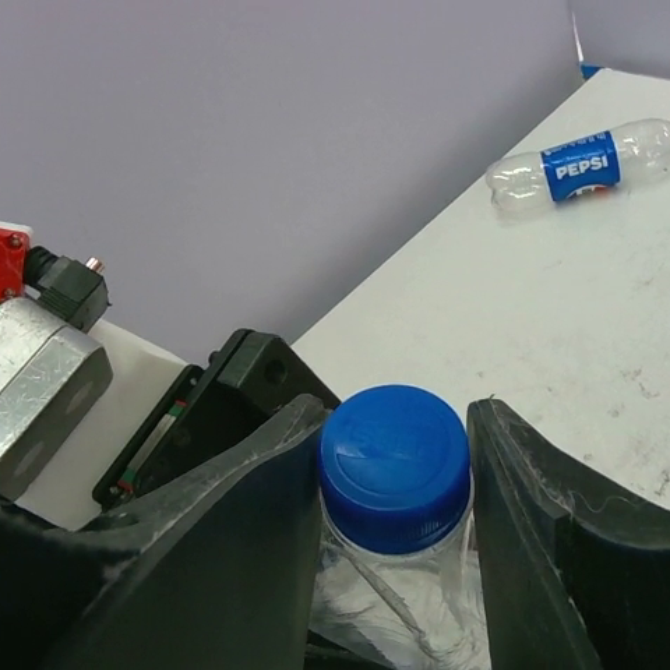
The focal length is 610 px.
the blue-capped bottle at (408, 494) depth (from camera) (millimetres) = 110
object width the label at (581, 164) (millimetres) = 76
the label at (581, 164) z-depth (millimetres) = 646
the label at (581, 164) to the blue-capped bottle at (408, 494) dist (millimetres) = 605
